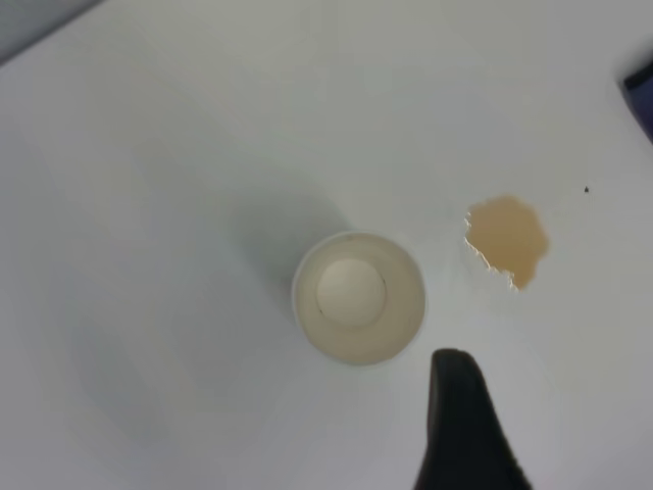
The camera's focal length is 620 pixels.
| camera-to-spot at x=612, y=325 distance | 51.8 cm. |
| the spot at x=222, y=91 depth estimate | 51.1 cm. |
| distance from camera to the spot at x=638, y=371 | 51.8 cm. |
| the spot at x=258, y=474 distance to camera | 50.8 cm. |
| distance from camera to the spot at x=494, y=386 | 51.4 cm. |
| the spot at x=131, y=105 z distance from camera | 50.8 cm. |
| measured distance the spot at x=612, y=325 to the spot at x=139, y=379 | 38.8 cm. |
